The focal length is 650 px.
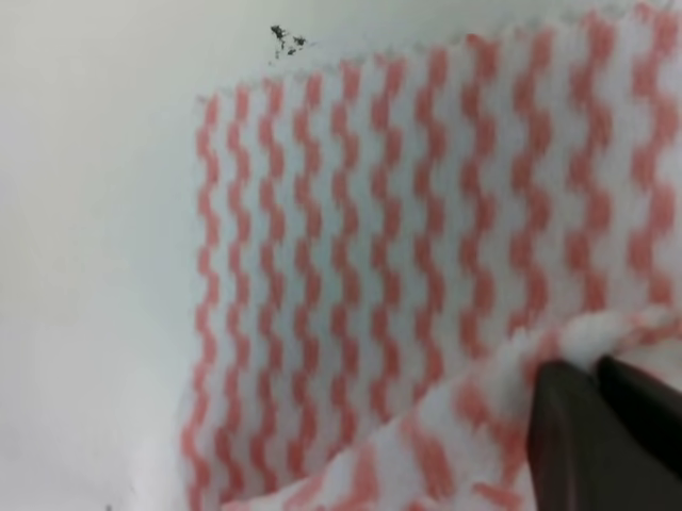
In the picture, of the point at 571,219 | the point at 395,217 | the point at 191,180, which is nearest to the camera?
the point at 571,219

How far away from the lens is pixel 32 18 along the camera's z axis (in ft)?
0.961

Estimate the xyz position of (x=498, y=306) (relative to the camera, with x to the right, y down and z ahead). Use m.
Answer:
(0.043, 0.008, 0.166)

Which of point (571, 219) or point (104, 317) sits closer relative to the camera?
point (571, 219)

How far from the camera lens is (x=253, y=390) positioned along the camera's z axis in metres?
0.216

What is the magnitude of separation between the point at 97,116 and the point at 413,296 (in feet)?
0.529

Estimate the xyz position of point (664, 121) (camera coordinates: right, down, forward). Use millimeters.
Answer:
(81, -37, 158)

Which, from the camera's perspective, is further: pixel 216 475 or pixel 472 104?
pixel 216 475

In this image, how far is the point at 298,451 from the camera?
207mm

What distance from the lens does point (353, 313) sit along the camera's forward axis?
19.9cm

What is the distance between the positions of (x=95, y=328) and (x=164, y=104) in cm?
9.2

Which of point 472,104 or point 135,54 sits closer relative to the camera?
point 472,104

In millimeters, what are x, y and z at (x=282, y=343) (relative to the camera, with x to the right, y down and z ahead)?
(-15, 22, 211)

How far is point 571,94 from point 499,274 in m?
0.050

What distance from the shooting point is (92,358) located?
0.260m

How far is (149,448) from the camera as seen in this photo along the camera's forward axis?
241 mm

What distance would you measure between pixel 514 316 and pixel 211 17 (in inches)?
6.28

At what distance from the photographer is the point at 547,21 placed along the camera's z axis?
176mm

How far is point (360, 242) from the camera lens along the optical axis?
0.199 m

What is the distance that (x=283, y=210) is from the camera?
214 mm

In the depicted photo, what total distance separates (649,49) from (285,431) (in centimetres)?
15.0

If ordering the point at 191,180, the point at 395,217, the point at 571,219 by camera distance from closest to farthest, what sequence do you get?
1. the point at 571,219
2. the point at 395,217
3. the point at 191,180

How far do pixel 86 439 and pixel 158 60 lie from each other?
5.97 inches
